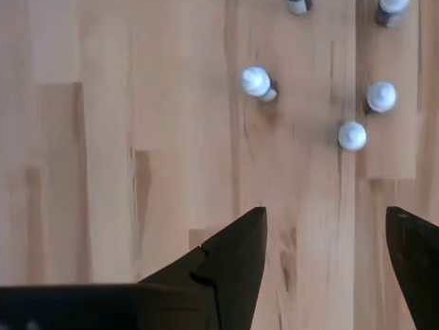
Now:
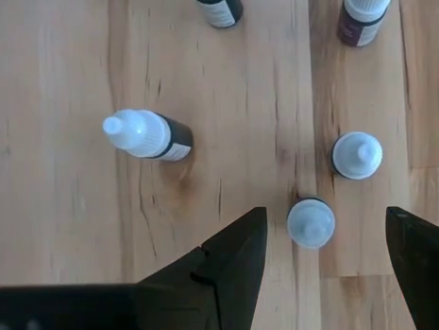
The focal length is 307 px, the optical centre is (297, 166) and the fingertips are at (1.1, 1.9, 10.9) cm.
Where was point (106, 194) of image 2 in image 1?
[223, 123]
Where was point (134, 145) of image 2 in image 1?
[255, 87]
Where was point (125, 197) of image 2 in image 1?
[235, 125]
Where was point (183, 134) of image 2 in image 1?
[274, 84]
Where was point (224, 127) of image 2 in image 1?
[297, 80]
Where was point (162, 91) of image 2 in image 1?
[259, 57]
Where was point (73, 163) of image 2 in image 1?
[203, 102]
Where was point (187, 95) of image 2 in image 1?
[274, 59]
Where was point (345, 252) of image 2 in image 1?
[372, 163]
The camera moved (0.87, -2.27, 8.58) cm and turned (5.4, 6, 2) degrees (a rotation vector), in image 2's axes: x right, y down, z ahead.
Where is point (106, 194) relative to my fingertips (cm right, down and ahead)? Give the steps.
Match in image 1: (223, 123)
Lens distortion: small
With the camera's turn undone = (223, 123) rotated by (-5.4, -6, -2) degrees = (188, 155)
Disparity in x = 188 - 106 = 82 px
Pixels from centre = 188 - 297 = -109 px
Depth = (focal length × move right - pixels from centre × move ahead) / disparity = (307 × 0.87 - (-109) × 8.58) / 82 = (267.09 - (-935.22)) / 82 = 1202.31 / 82 = 14.7 cm
Right of the camera = (x - centre x) × depth / focal length = (106 - 297) × 14.7 / 307 = -9.1 cm
Down from the camera = (y - centre y) × depth / focal length = (194 - 166) × 14.7 / 307 = 1.3 cm
From the fingertips = (right, down, depth) - fingertips = (-9.1, 1.3, 14.7) - (1.1, 1.9, 10.9) = (-10.2, -0.6, 3.8) cm
Between the fingers? no
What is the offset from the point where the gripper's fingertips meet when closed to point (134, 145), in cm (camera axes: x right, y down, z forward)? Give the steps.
Match in image 1: (255, 87)
Lens distortion: small
With the camera's turn undone = (255, 87) rotated by (-5.4, -6, -2) degrees = (221, 118)
Disparity in x = 221 - 134 = 87 px
Pixels from centre = 221 - 297 = -76 px
Depth = (focal length × move right - pixels from centre × move ahead) / disparity = (307 × 0.87 - (-76) × 8.58) / 87 = (267.09 - (-652.08)) / 87 = 919.17 / 87 = 10.6 cm
Right of the camera = (x - centre x) × depth / focal length = (134 - 297) × 10.6 / 307 = -5.6 cm
Down from the camera = (y - centre y) × depth / focal length = (145 - 166) × 10.6 / 307 = -0.7 cm
From the fingertips = (right, down, depth) - fingertips = (-5.6, -0.7, 10.6) - (1.1, 1.9, 10.9) = (-6.7, -2.6, -0.3) cm
Between the fingers? no
